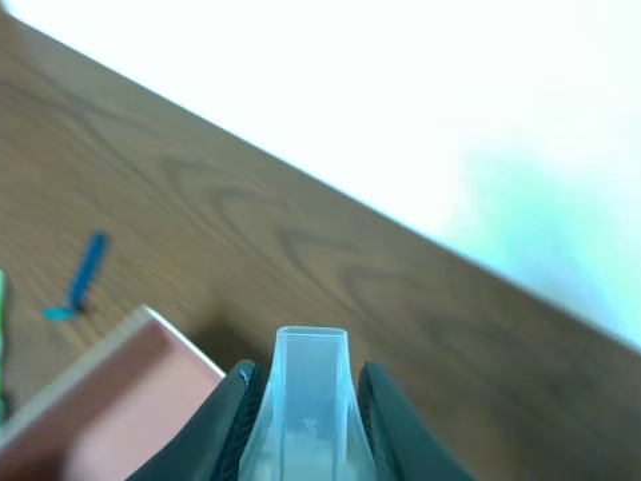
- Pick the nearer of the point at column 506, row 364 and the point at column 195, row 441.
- the point at column 195, row 441
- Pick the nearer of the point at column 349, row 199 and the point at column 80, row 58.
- the point at column 349, row 199
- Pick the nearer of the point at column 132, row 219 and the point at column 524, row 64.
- the point at column 524, row 64
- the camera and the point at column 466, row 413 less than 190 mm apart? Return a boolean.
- false
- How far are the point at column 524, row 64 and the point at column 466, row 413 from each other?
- about 318 mm
